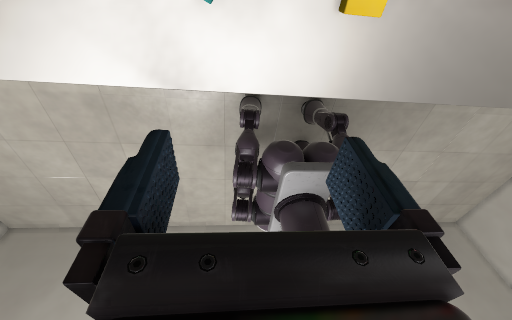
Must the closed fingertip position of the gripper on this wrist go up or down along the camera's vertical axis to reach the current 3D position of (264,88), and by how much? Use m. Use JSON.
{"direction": "up", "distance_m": 0.109}

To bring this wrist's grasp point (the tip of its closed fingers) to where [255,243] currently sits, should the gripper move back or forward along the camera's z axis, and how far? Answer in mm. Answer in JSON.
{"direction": "back", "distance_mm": 68}

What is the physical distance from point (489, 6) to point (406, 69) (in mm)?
108

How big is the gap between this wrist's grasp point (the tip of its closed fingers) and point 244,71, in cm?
22.6

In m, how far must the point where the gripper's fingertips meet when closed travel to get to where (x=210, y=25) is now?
0.229

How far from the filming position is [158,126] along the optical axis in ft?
4.031

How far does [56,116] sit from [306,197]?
1320mm

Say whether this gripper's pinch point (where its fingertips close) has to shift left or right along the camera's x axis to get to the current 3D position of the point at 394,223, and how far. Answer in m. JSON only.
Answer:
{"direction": "right", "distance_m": 0.055}

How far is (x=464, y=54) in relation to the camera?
1.063ft

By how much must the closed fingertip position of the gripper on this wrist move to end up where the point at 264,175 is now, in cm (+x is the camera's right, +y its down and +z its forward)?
(2.8, 5.4, 63.1)

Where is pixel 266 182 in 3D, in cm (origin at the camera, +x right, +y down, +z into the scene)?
(3.7, 7.8, 76.8)

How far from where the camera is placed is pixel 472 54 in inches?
12.79

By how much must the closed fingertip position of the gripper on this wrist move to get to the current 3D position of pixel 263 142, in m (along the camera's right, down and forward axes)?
(0.045, -0.107, 1.227)

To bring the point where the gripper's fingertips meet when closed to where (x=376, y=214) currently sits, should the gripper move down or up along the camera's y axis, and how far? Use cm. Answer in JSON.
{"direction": "down", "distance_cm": 2.4}

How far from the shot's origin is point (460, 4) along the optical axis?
0.281 m

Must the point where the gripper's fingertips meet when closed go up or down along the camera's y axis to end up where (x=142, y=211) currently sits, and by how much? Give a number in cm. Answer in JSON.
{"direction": "down", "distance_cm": 1.9}

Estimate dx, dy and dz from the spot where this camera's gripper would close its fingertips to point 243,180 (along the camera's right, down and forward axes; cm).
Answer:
(-4.5, 7.3, 64.5)

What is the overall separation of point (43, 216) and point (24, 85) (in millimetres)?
1158

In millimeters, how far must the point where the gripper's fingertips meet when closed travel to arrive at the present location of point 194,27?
234

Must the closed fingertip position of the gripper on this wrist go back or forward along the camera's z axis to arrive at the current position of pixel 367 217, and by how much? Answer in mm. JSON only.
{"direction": "back", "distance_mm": 29}
